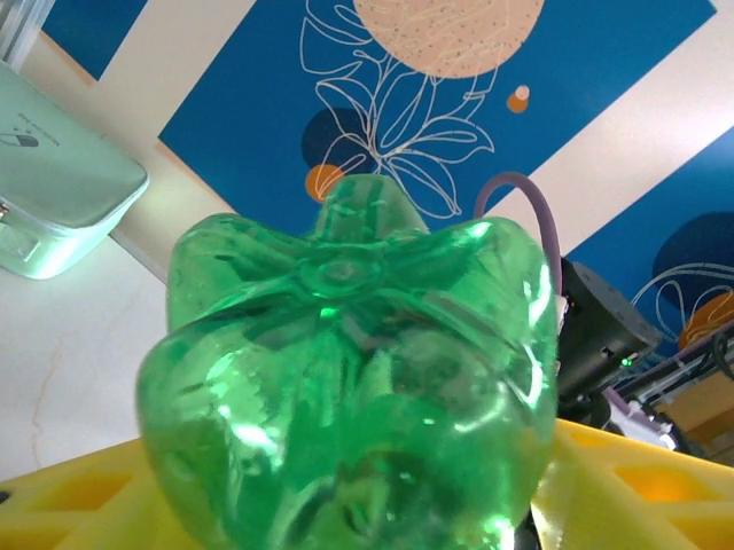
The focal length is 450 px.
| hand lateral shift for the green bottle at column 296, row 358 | 1.1 cm left |
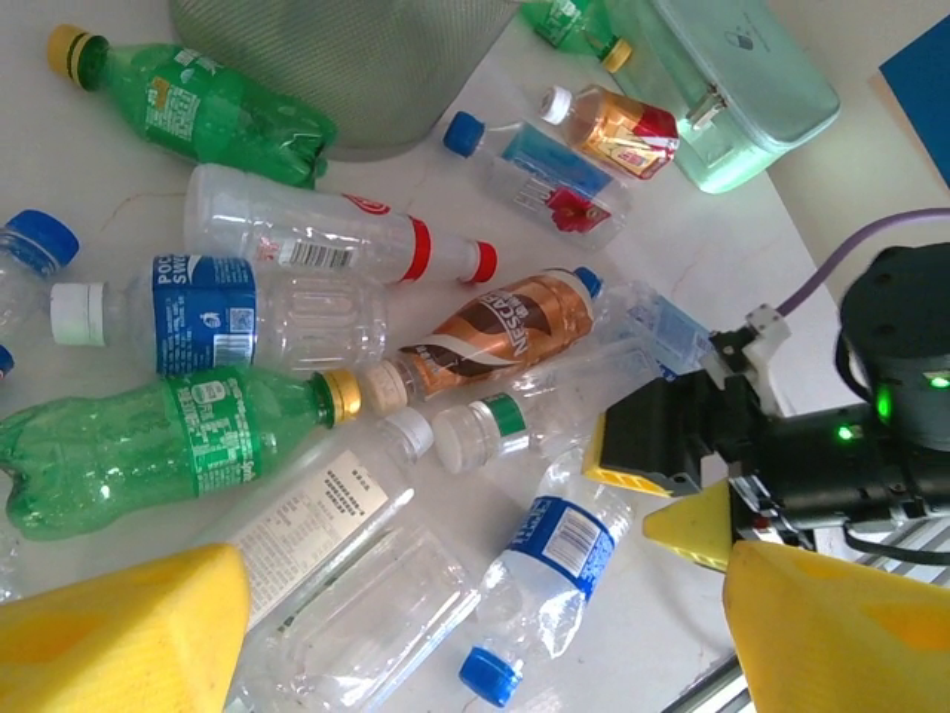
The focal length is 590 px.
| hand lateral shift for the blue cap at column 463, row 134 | 1.4 cm left |
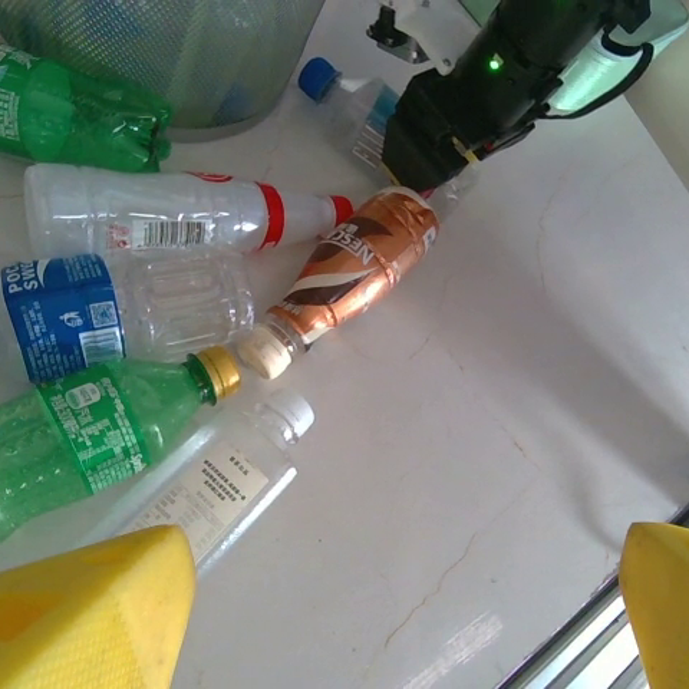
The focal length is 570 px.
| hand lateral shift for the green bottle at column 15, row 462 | 17.0 cm left |
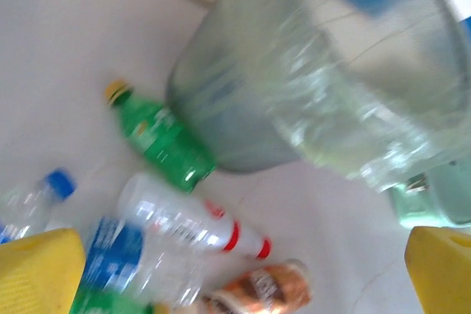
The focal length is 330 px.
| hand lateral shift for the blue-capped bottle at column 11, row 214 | 20.2 cm left |
